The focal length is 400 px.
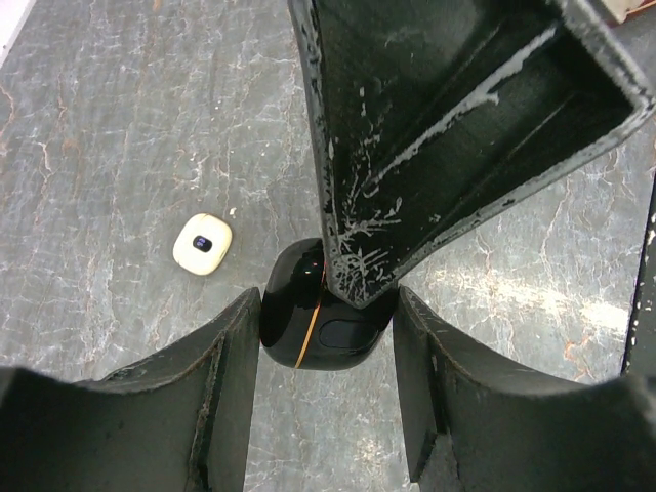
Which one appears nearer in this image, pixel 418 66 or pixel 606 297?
pixel 418 66

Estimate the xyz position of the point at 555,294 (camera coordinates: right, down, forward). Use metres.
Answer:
(0.180, 0.038, 0.325)

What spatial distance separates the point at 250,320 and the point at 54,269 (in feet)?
1.234

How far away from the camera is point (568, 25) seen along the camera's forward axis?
6.2 centimetres

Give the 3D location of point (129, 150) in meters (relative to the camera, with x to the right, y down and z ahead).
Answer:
(-0.215, -0.103, 0.420)

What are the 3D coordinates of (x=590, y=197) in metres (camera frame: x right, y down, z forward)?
(0.219, -0.043, 0.339)

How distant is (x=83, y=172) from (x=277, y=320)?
39.5 centimetres

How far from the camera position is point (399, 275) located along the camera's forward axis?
10.6cm

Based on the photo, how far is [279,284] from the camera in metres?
0.128

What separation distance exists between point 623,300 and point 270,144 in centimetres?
33.7

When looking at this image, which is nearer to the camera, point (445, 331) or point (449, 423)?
point (449, 423)

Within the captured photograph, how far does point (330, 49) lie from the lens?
7.4 cm

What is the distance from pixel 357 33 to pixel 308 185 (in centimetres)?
30.9

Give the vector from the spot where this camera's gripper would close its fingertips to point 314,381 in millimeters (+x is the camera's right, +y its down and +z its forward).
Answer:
(-15, 94, 188)

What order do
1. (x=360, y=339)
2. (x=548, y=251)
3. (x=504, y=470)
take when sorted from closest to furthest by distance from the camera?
1. (x=504, y=470)
2. (x=360, y=339)
3. (x=548, y=251)

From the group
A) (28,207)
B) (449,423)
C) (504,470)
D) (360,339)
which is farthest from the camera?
(28,207)

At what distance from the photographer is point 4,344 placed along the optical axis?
0.388 meters

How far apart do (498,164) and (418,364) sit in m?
0.056

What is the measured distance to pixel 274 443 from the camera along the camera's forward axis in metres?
0.330

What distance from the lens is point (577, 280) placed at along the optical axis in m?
0.325

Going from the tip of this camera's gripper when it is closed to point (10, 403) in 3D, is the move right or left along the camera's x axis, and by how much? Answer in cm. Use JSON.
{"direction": "left", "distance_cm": 2.7}

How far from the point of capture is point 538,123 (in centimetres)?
7.8

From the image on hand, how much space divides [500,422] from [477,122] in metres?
0.055

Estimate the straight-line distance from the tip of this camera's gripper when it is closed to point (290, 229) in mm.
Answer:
229

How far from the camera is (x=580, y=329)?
0.316 metres

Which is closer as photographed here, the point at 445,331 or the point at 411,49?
the point at 411,49

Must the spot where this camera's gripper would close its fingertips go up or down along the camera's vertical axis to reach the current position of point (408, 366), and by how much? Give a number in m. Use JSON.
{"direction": "down", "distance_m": 0.018}
